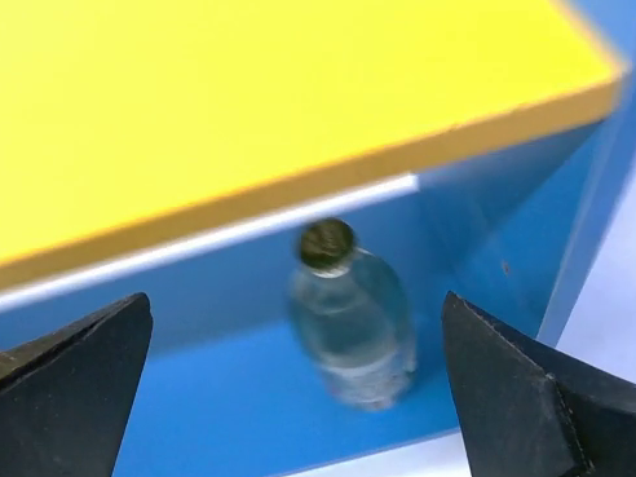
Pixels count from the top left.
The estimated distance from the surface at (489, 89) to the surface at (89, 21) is 135 mm.
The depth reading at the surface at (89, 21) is 170 mm.
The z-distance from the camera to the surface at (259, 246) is 435 mm.
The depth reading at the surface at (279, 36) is 141 mm.
